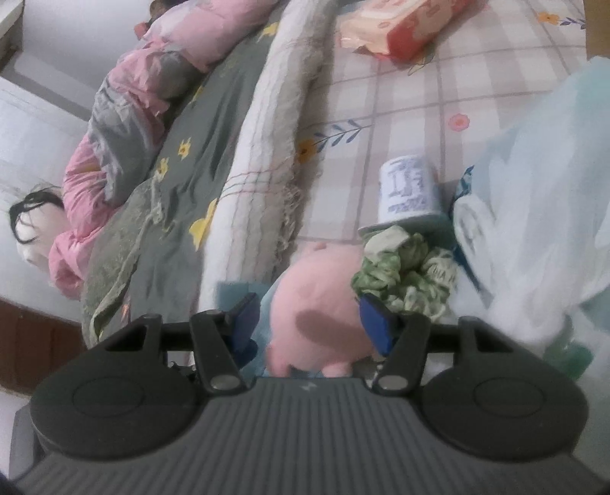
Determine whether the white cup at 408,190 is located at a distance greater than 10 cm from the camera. Yes
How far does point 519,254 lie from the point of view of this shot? The z-distance from the camera to point 519,254 is 9.6 cm.
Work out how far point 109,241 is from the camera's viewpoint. Seen from the camera, point 109,241 lies at a depth of 58.3 cm.
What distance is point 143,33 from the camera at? Point 143,33 lies at roughly 172.8 cm from the camera.
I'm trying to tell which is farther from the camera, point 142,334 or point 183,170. Ranking point 142,334 and point 183,170 by depth, the farther comes out as point 183,170.
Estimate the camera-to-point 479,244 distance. The depth of point 479,244 is 12.9 cm.
